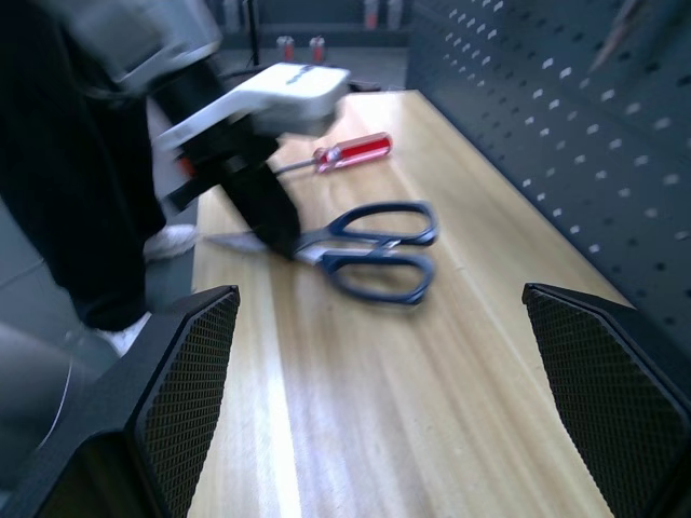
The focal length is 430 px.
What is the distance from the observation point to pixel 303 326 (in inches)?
10.53

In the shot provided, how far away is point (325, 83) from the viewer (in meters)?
0.222

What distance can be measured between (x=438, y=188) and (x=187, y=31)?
0.815 ft

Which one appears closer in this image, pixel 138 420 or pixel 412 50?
pixel 138 420

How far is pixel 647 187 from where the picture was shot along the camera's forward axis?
26.0 cm

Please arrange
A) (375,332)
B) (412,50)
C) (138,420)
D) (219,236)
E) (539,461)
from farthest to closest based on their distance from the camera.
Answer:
(412,50) > (219,236) > (375,332) > (539,461) > (138,420)

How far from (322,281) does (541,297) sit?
0.208 meters

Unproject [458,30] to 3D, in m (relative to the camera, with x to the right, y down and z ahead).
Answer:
(0.132, -0.262, 0.473)

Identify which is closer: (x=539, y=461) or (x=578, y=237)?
(x=539, y=461)

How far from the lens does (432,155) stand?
17.57 inches

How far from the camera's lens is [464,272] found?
302 millimetres

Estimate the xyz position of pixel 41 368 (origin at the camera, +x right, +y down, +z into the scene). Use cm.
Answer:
(-21.1, 7.5, 29.5)

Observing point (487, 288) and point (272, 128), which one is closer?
point (272, 128)

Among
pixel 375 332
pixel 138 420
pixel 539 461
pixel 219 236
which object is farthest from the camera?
pixel 219 236

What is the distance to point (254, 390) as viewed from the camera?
0.234 m

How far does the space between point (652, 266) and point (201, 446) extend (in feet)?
0.951

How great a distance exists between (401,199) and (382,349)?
6.43 inches

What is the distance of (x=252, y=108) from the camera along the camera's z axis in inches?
8.88

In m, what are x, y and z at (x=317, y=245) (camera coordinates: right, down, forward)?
(-0.017, -0.012, 0.317)

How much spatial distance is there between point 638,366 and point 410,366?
18.9 centimetres

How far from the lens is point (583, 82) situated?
304mm

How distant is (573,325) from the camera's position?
8.3cm

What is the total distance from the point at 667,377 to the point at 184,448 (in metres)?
0.076
